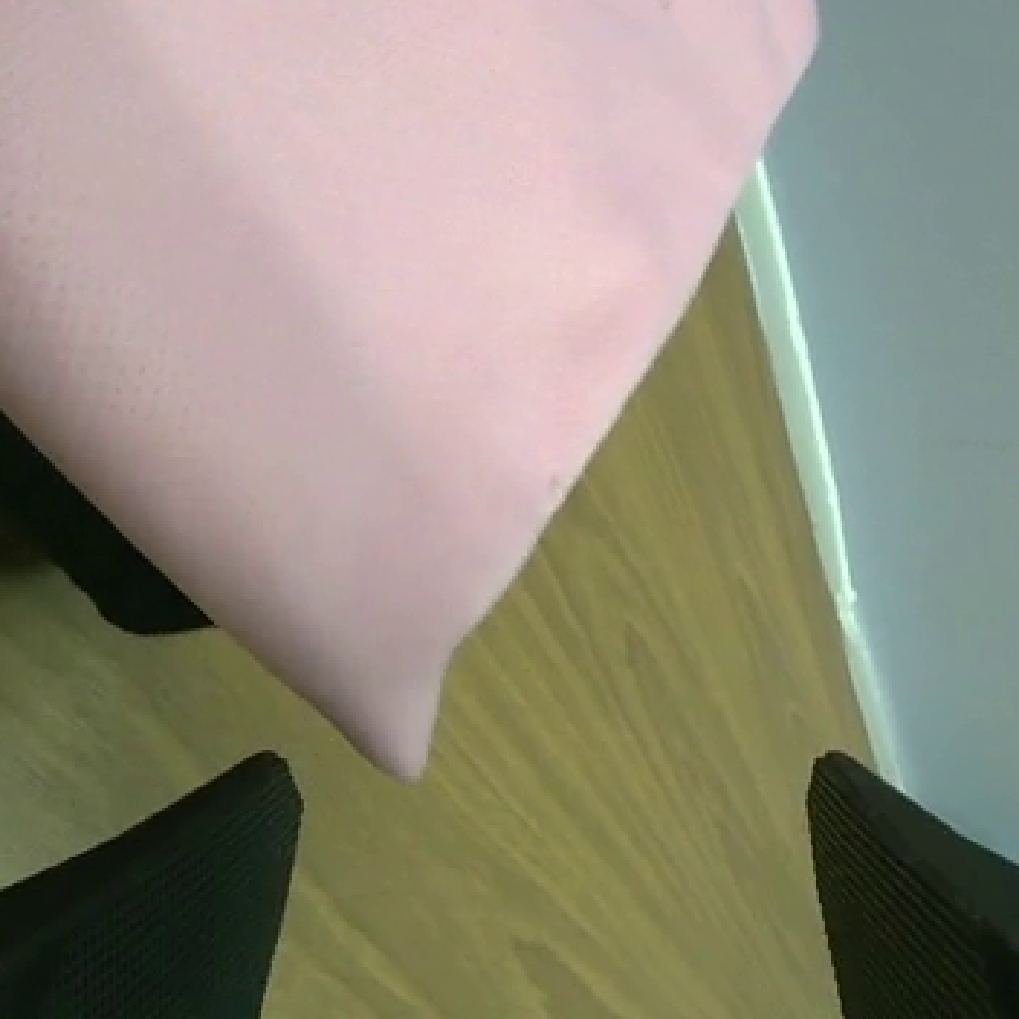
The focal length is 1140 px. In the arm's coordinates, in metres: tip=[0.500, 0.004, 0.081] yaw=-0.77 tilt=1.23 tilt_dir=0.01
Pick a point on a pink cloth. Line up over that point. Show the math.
Pink cloth: pixel (311, 233)
Spot straight below the gripper: (168, 715)
Error right in the picture ≈ -0.027 m, after correcting for the viewing angle (in raw pixels, the point is right of the landing spot)
Error up in the picture ≈ 0.065 m
Picture right, in the arm's axes = (cos(yaw), sin(yaw)) = (cos(-0.77), sin(-0.77)) = (0.718, -0.696)
Picture up, in the arm's axes = (-sin(yaw), cos(yaw)) = (0.696, 0.718)
Move = error right × picture right + error up × picture up = -0.027 × (0.718, -0.696) + 0.065 × (0.696, 0.718) = (0.026, 0.065) m
New position = tip + move = (0.500, 0.004) + (0.026, 0.065) = (0.526, 0.069) m
Length of the move = √(0.026² + 0.065²) = 0.070 m
Lined up before the move (within 0.02 m)? 0.070 ≥ 0.02, so no
